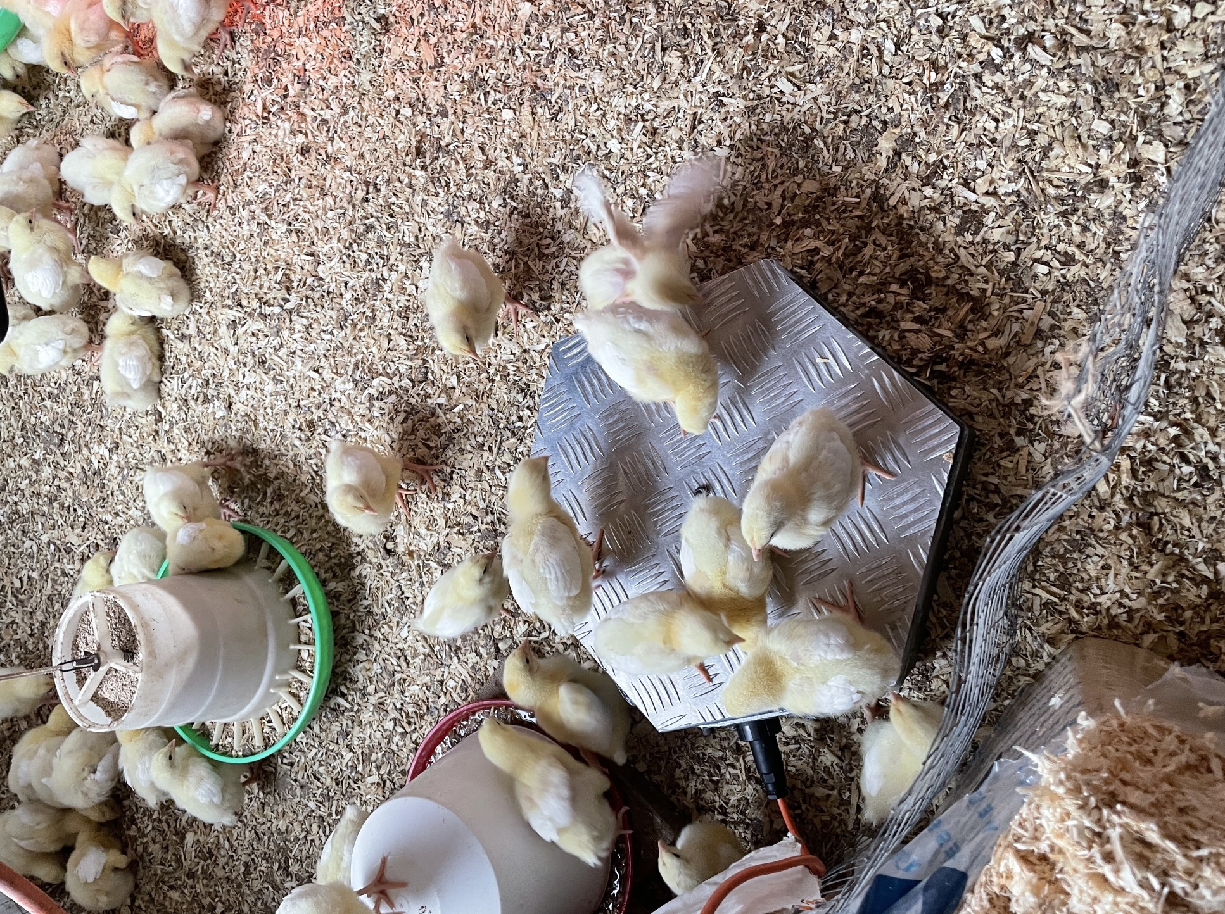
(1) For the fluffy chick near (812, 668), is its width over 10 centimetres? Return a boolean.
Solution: false
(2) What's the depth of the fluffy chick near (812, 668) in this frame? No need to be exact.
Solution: 88 centimetres
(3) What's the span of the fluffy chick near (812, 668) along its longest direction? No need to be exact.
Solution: 13 centimetres
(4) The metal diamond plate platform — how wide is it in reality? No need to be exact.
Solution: 35 centimetres
